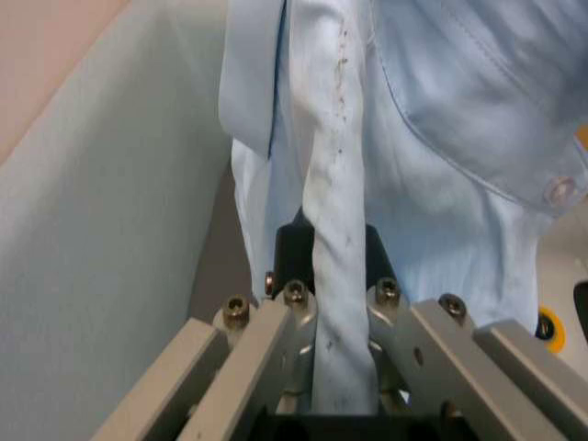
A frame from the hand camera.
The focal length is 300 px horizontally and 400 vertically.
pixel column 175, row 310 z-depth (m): 0.682
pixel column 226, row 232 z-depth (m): 0.789
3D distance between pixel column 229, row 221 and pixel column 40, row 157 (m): 0.414
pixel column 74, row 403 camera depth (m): 0.467
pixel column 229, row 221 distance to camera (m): 0.803
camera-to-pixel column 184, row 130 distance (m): 0.749
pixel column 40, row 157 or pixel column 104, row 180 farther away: pixel column 104, row 180
